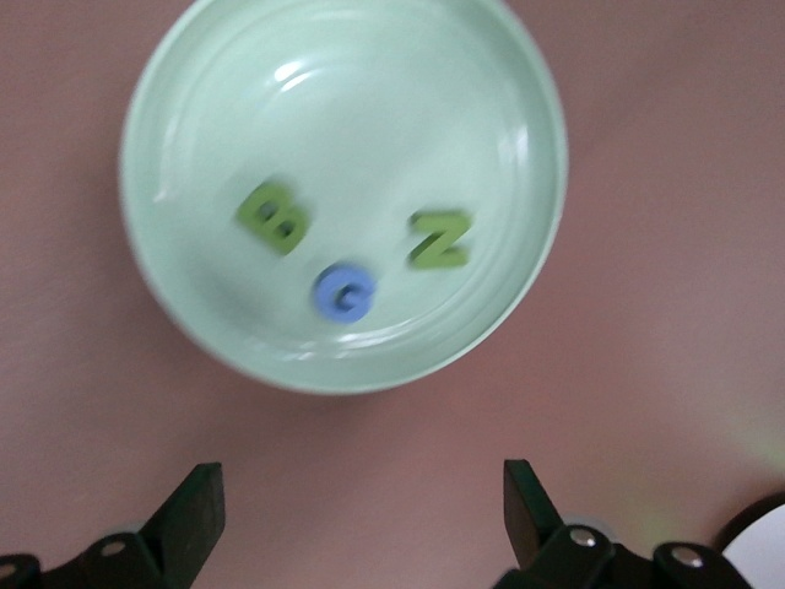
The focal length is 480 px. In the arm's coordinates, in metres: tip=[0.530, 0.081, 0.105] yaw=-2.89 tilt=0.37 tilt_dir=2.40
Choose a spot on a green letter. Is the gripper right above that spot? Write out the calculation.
Green letter: at (268, 214)
Spot straight below the gripper: (332, 331)
Gap right in the image ≈ -0.026 m
Gap up in the image ≈ 0.066 m
Image right, in the arm's axes = (cos(yaw), sin(yaw)) = (cos(-2.89), sin(-2.89)) = (-0.969, -0.249)
Image up, in the arm's axes = (-sin(yaw), cos(yaw)) = (0.249, -0.969)
Move = gap right × image right + gap up × image up = -0.026 × (-0.969, -0.249) + 0.066 × (0.249, -0.969) = (0.042, -0.057) m
Goal = tip + move = (0.530, 0.081) + (0.042, -0.057) = (0.572, 0.024) m
Distance to move = √(0.042² + (-0.057)²) = 0.071 m
Lined up (within 0.02 m)? 0.071 ≥ 0.02, so no
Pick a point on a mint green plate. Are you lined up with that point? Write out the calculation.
Mint green plate: at (390, 111)
Spot straight below the gripper: (332, 331)
Gap right in the image ≈ 0.034 m
Gap up in the image ≈ 0.110 m
Image right, in the arm's axes = (cos(yaw), sin(yaw)) = (cos(-2.89), sin(-2.89)) = (-0.969, -0.249)
Image up, in the arm's axes = (-sin(yaw), cos(yaw)) = (0.249, -0.969)
Move = gap right × image right + gap up × image up = 0.034 × (-0.969, -0.249) + 0.110 × (0.249, -0.969) = (-0.006, -0.115) m
Goal = tip + move = (0.530, 0.081) + (-0.006, -0.115) = (0.524, -0.034) m
Distance to move = √((-0.006)² + (-0.115)²) = 0.115 m
Lined up (within 0.02 m)? 0.115 ≥ 0.02, so no
